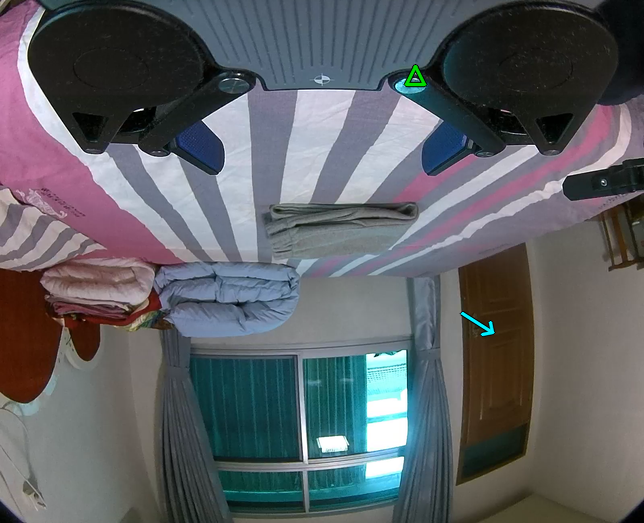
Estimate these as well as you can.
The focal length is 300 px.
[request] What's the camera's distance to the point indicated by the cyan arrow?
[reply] approx. 6.8 ft
